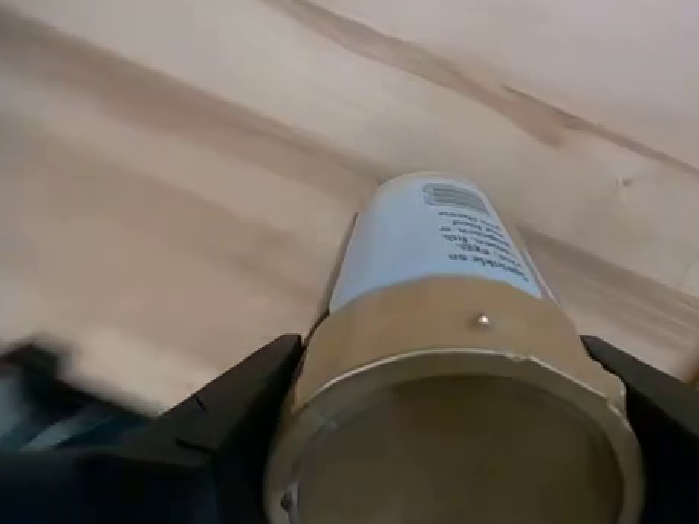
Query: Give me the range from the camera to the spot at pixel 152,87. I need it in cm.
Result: about 22.0 centimetres
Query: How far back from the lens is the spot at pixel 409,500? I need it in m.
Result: about 0.075 metres
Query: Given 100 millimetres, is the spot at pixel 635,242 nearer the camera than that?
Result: no
